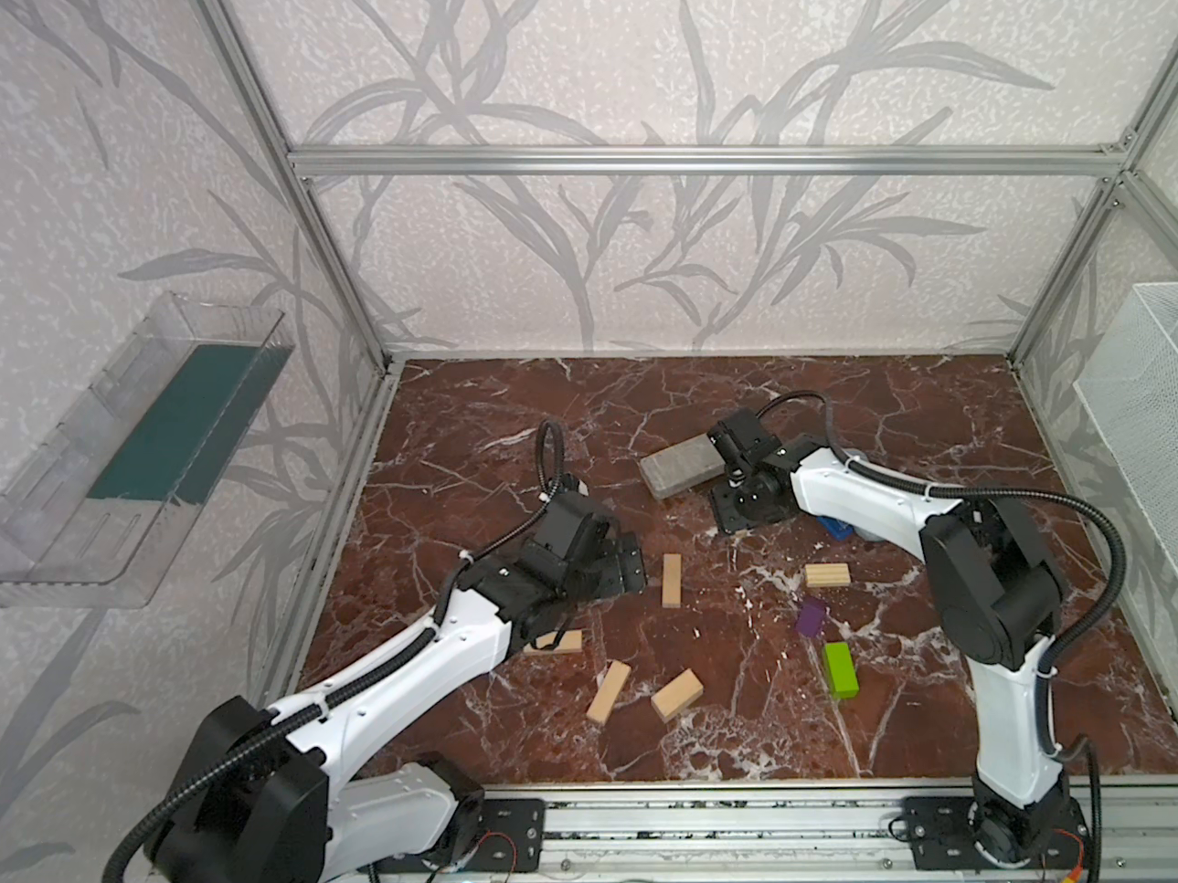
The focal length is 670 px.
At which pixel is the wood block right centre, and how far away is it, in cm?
(818, 573), 95.8 cm
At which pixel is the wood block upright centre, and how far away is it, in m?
(673, 591), 0.940 m
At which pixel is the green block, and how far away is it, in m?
(842, 672), 0.848 m
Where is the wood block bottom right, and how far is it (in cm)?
(687, 688), 83.8 cm
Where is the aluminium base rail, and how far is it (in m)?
(684, 836), 0.763 m
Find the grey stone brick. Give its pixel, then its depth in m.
(697, 459), 1.054 m
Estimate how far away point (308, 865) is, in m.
0.430
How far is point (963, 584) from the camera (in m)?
0.526
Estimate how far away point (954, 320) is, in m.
1.242
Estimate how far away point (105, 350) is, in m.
0.682
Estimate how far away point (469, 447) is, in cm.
111.0
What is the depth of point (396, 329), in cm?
123.0
